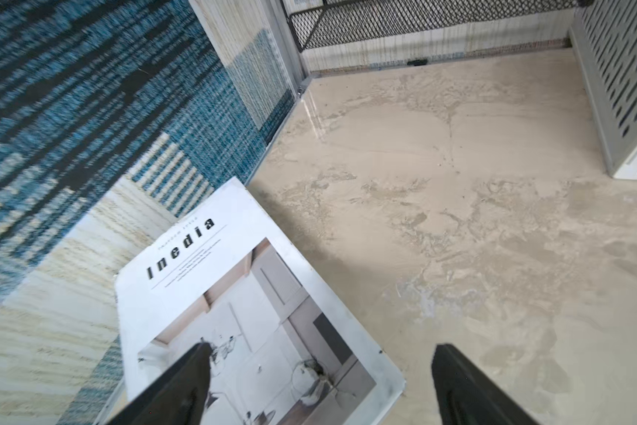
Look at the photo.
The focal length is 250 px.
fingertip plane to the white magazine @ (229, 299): 4.0 in.
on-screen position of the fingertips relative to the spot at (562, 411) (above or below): Above.
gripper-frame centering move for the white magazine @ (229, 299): Left by 3.5 in, down by 2.8 in.
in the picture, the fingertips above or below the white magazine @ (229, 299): Below.
